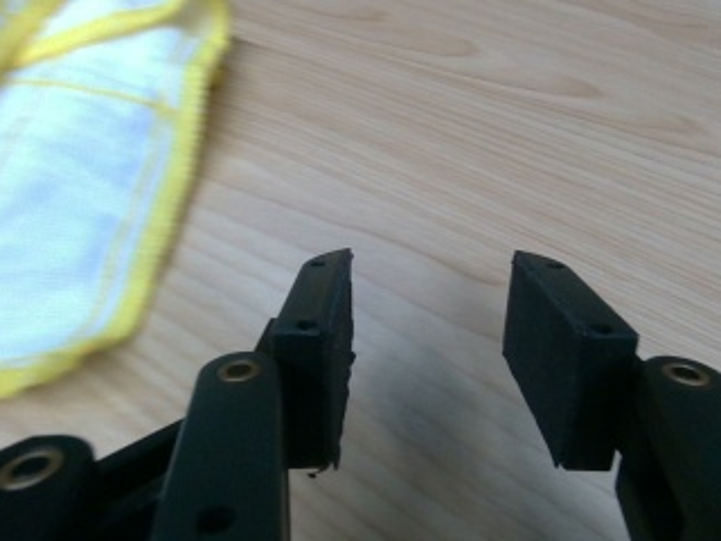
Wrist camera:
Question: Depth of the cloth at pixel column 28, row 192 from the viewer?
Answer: Approx. 14.2 cm.

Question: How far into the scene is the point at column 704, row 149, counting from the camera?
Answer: Approx. 16.1 cm.

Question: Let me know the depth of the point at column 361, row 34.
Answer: Approx. 19.6 cm.

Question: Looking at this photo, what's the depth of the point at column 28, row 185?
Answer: Approx. 14.3 cm.

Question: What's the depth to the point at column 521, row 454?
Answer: Approx. 11.3 cm.

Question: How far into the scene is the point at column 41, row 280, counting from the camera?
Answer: Approx. 13.4 cm.

